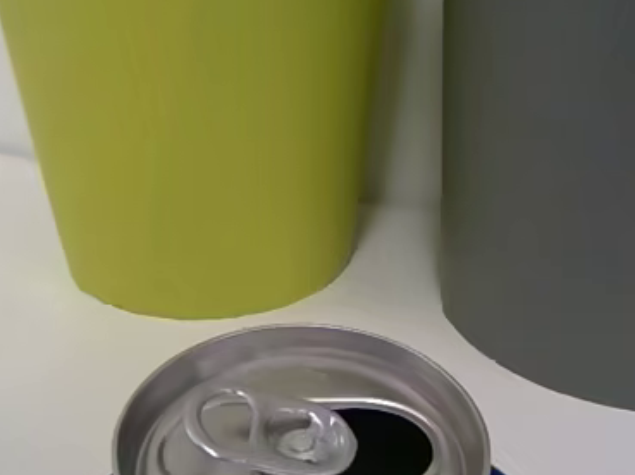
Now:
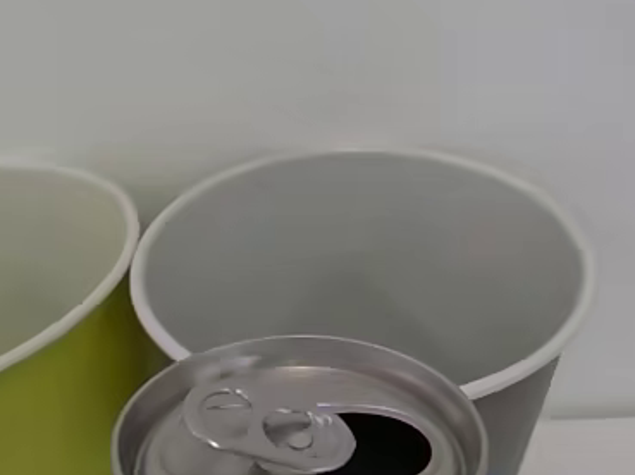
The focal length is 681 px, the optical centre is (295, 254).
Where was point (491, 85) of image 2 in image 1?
out of view
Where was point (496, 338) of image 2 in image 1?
out of view
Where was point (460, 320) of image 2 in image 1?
out of view
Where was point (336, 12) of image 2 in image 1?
out of view
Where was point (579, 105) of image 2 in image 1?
out of view
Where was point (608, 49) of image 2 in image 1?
out of view
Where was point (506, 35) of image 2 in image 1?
out of view
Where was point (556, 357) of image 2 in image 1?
out of view
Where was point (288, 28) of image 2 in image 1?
out of view
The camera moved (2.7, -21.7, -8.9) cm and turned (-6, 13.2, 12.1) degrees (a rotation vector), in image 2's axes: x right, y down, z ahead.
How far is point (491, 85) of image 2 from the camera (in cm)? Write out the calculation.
Match in image 1: out of view, so can't triangulate
Depth by eye ≈ 38.1 cm
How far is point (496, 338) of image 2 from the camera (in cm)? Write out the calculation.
Match in image 1: out of view, so can't triangulate
Depth by eye ≈ 38.3 cm
